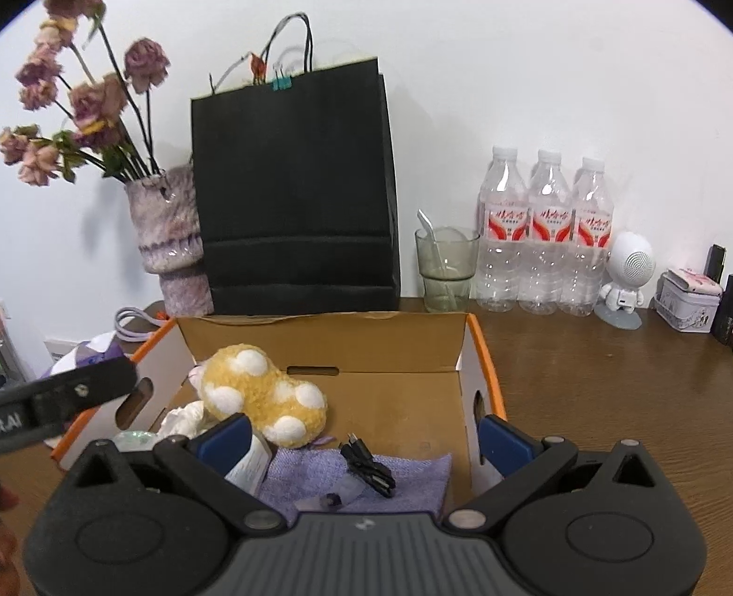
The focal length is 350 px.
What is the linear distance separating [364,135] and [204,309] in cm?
35.6

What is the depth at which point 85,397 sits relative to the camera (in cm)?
11.7

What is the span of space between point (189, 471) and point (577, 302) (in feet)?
1.676

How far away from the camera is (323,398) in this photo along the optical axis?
257 millimetres

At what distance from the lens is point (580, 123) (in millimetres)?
376

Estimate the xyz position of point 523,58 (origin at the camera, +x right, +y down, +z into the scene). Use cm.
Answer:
(20.8, -33.2, 35.5)

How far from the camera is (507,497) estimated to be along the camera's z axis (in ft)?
0.191

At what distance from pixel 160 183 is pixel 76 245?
1.602 feet

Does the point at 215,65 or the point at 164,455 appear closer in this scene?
the point at 164,455

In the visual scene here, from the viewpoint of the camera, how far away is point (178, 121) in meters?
0.475

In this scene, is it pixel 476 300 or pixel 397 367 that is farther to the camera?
pixel 476 300

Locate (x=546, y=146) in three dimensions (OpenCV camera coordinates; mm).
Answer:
(246, -215, 403)

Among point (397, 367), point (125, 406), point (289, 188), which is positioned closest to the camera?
point (125, 406)

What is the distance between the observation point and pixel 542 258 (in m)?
0.423

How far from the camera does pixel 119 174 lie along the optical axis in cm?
40.2

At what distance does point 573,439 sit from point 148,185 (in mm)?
579

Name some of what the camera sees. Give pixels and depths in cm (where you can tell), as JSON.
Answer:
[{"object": "yellow plush toy", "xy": [264, 395], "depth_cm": 23.6}, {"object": "black paper bag", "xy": [295, 193], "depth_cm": 39.0}, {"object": "tin", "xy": [687, 301]}, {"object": "glass", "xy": [445, 268]}, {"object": "purple cloth", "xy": [421, 482], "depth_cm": 21.0}, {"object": "white packet", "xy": [250, 468], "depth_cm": 21.2}]

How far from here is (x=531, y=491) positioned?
5.9 cm
